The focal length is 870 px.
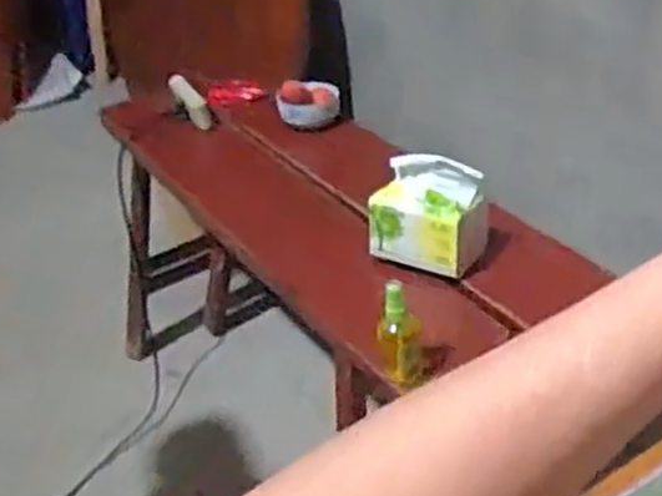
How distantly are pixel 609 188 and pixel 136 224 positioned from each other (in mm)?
873

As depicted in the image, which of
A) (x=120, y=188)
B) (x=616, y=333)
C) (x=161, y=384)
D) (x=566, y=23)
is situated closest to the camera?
(x=616, y=333)

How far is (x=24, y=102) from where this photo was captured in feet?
9.196

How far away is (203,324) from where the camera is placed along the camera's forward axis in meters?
1.775

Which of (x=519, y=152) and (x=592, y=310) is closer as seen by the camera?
(x=592, y=310)

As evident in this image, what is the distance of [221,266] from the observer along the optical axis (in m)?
1.777

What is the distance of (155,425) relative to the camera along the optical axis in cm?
171.7

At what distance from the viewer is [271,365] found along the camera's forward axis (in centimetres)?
192.9

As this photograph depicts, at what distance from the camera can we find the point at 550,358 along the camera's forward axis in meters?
0.267

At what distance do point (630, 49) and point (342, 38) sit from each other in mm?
879

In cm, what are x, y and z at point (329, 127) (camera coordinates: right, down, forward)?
(0.2, -20.4, 150.8)

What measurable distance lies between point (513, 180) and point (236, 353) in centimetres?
83.3

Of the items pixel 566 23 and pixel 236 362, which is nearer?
pixel 566 23

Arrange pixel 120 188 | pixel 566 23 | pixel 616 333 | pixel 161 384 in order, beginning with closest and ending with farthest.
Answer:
pixel 616 333 < pixel 566 23 < pixel 120 188 < pixel 161 384

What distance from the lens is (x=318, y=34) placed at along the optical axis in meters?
1.859

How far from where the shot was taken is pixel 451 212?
105.7 cm

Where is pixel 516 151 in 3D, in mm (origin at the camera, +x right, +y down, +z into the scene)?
(265, -138, 1220)

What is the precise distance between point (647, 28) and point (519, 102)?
0.217 meters

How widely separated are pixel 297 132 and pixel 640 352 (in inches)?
51.79

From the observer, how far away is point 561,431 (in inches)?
10.10

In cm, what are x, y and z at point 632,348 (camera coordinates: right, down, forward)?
(9.3, 3.1, 25.7)

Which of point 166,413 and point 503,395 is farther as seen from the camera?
point 166,413

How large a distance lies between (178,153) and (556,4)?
0.775 metres
